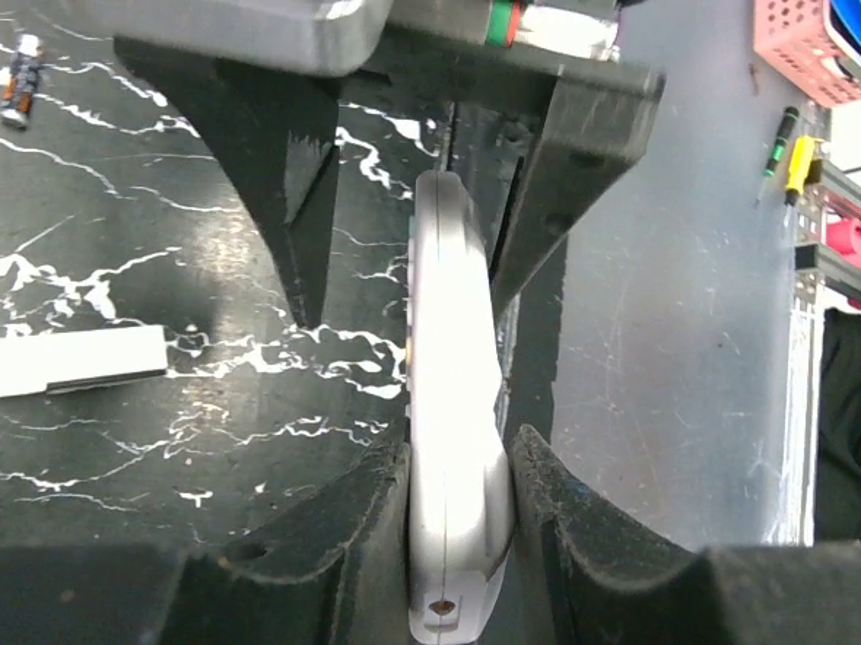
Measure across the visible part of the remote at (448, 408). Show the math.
Real span ≈ 1.8 cm
Edge pixels: (409, 408), (495, 408)
Apparent span = 495 - 409 = 86 px
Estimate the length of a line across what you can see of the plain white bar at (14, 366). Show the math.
Real span ≈ 2.5 cm
Edge pixels: (11, 337), (18, 395)
Apparent span = sqrt((18 - 11)^2 + (395 - 337)^2) = 58 px
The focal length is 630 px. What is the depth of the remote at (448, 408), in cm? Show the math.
Depth = focal length * real span / apparent span = 630 * 1.8 / 86 = 13.2 cm
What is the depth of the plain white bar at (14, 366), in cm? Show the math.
Depth = focal length * real span / apparent span = 630 * 2.5 / 58 = 27.2 cm
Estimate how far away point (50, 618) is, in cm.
3.1
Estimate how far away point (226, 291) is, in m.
0.353
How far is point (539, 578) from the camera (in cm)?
8.4
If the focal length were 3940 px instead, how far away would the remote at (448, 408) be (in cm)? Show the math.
Depth = focal length * real span / apparent span = 3940 * 1.8 / 86 = 82.5 cm
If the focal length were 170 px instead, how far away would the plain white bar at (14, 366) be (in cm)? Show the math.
Depth = focal length * real span / apparent span = 170 * 2.5 / 58 = 7.3 cm
